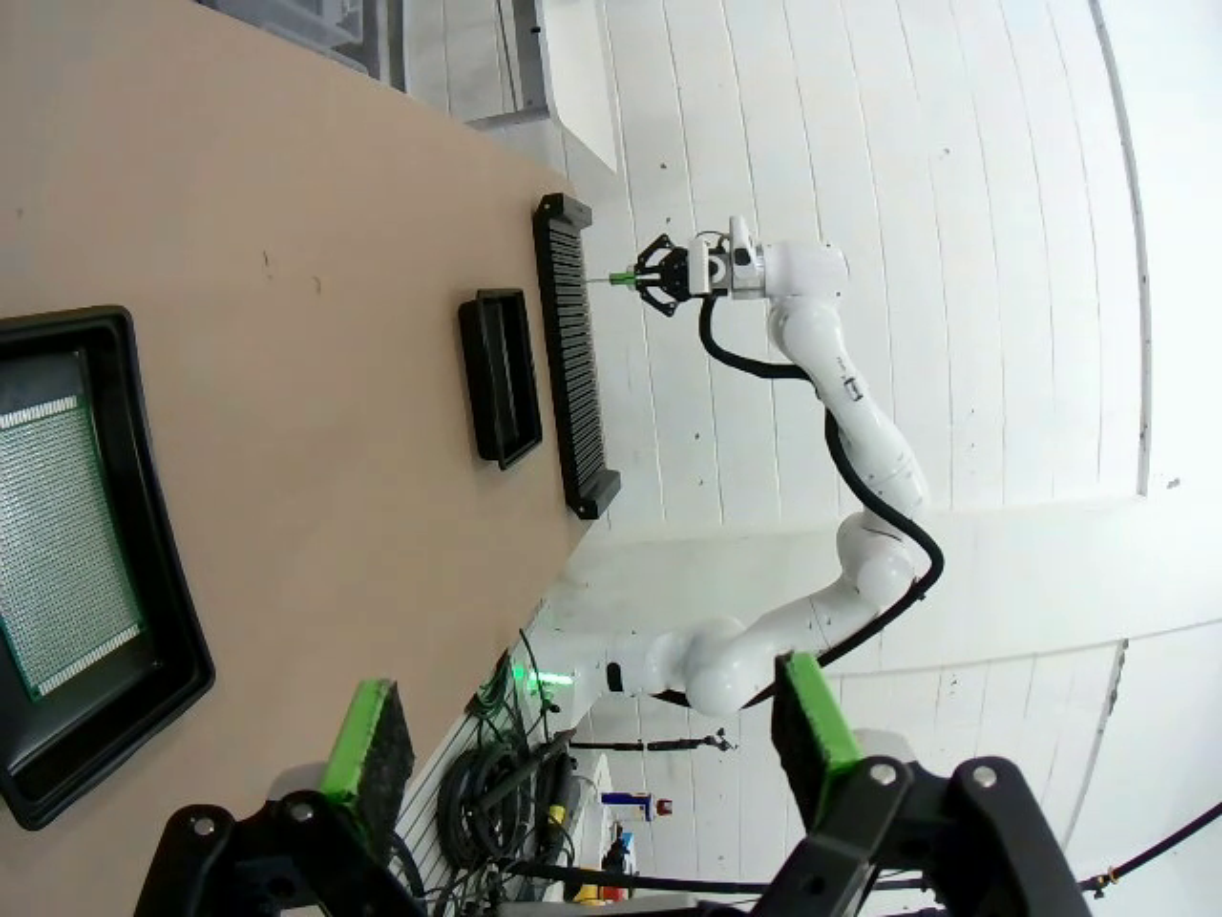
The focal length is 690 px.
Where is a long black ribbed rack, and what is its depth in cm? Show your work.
Position in the image: (562, 218)
Edge pixels: (559, 193), (594, 518)
Apparent size = sqrt((594 - 559)**2 + (518 - 193)**2) = 327 px
Real size ~ 48.0 cm
Depth = focal length * real size / apparent size = 690 * 48.0 / 327 = 101.3 cm
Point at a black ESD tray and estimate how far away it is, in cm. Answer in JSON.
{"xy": [65, 736], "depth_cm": 21.9}
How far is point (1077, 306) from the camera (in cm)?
174.2
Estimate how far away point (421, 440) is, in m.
0.597
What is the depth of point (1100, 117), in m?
1.586
